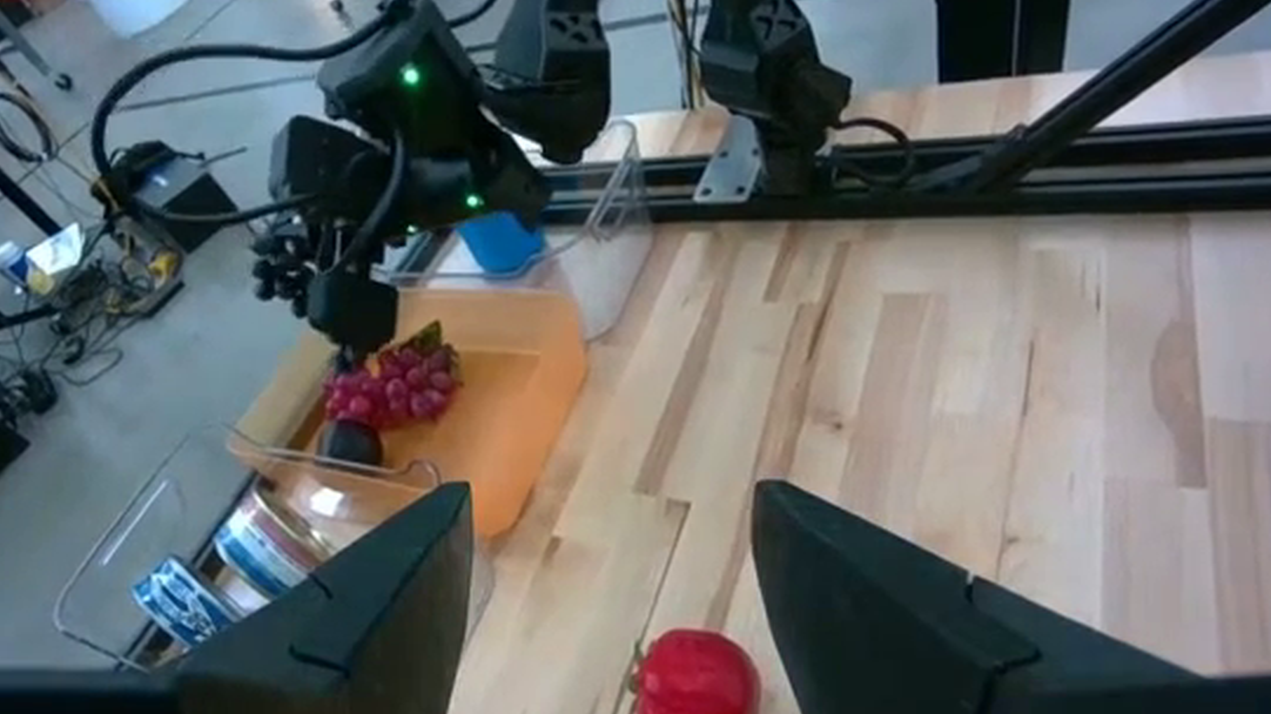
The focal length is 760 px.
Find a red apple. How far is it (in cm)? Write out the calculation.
Location: (696, 698)
Opposite edges: (635, 688), (755, 712)
Apparent size = √((755 − 635)² + (712 − 688)²) = 122 px
Real size ≈ 5.9 cm
Distance = focal length × real size / apparent size = 760 × 5.9 / 122 = 36.8 cm
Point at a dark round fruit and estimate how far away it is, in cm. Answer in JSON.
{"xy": [348, 442], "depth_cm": 58.3}
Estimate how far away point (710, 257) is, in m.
0.650
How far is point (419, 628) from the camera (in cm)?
7.7
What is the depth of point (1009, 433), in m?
0.450
